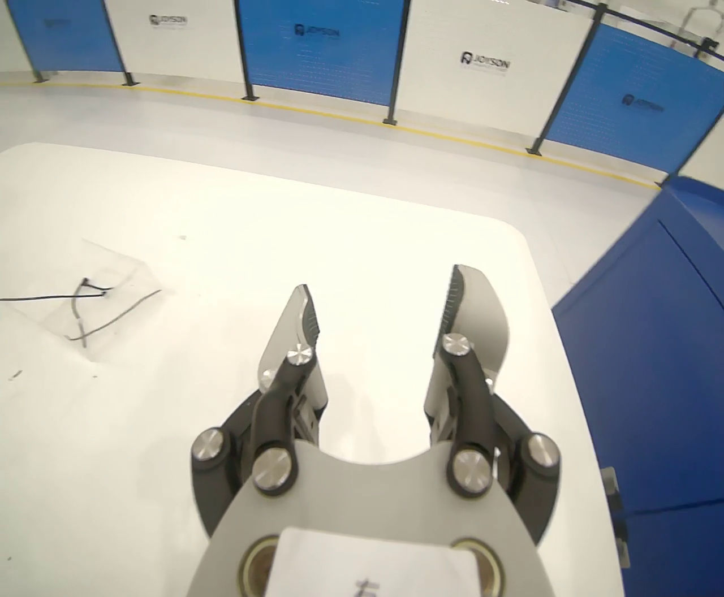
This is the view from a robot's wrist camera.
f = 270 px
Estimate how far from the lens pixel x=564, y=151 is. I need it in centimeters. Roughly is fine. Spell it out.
two hundred fifty-nine centimetres
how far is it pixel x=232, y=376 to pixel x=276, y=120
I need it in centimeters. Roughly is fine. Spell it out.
two hundred eighty centimetres
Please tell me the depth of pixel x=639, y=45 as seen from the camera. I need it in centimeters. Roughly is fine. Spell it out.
one hundred eighty-seven centimetres
